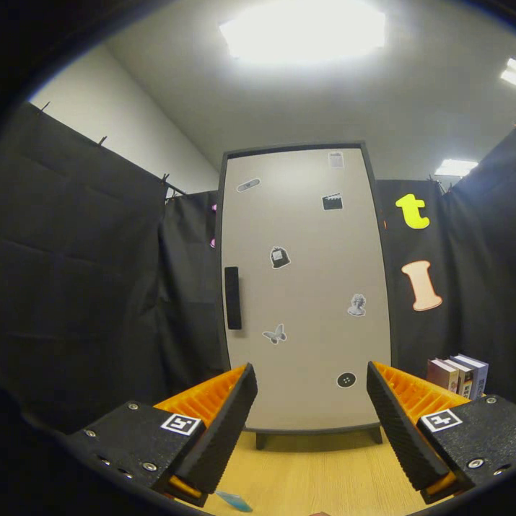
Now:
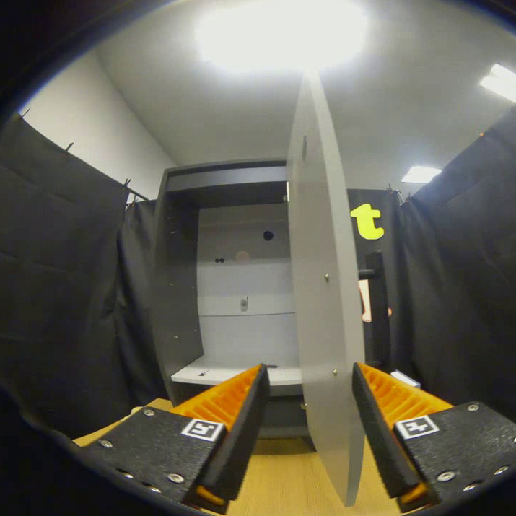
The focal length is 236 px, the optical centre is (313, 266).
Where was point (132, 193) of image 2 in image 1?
[171, 188]
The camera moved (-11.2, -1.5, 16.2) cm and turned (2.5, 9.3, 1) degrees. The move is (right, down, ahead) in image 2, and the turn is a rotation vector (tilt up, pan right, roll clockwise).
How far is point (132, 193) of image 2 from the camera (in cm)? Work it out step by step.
Match in image 1: (171, 188)
Lens distortion: too large to triangulate
Depth ≈ 122.9 cm
